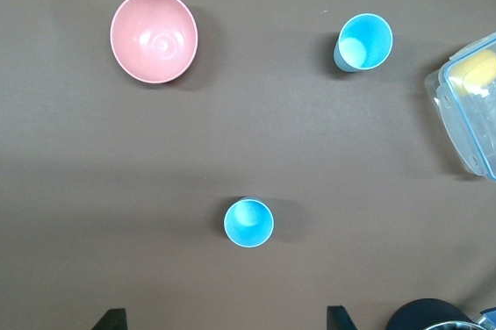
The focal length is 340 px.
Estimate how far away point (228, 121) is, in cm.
58.9
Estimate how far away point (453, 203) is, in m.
0.600
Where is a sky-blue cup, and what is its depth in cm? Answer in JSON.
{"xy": [364, 45], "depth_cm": 55.2}
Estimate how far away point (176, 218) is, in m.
0.619
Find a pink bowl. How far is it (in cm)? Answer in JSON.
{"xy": [154, 32], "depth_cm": 55.9}
